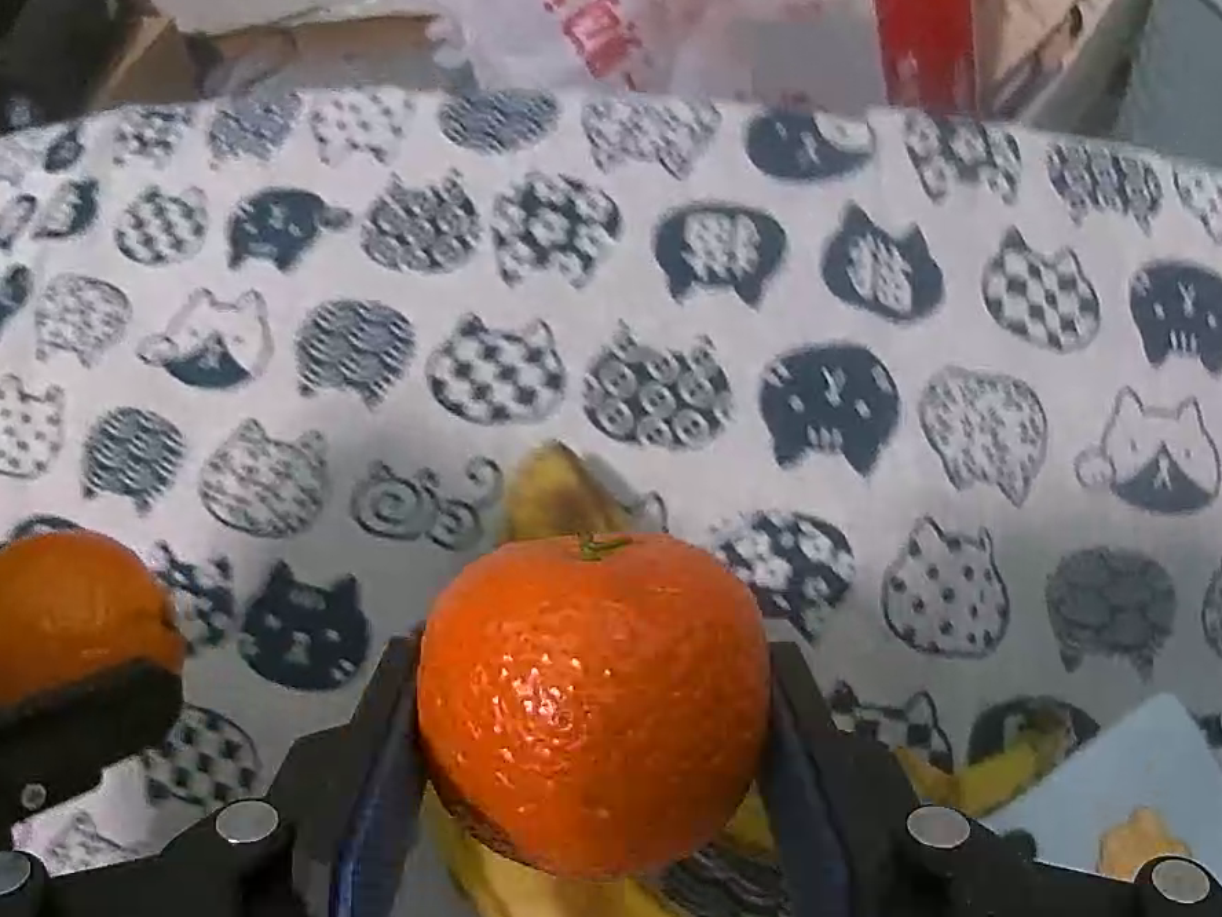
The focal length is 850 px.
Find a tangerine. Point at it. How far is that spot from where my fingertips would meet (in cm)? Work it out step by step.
Where the fingertips would meet: pixel (596, 688), depth ≈ 12.9 cm
Tangerine: pixel (591, 678), depth ≈ 9.2 cm
Forward = object depth - fingertip depth = 9.2 - 12.9 = -3.7 cm
Right of the fingertips ≈ -0.1 cm
Down from the fingertips ≈ -1.2 cm
Straight-line distance = sqrt(forward^2 + right^2 + down^2) = sqrt((-3.7)^2 + (-0.1)^2 + (-1.2)^2) = 3.9 cm
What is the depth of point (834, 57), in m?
0.510
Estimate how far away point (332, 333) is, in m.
0.262
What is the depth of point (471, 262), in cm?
26.1
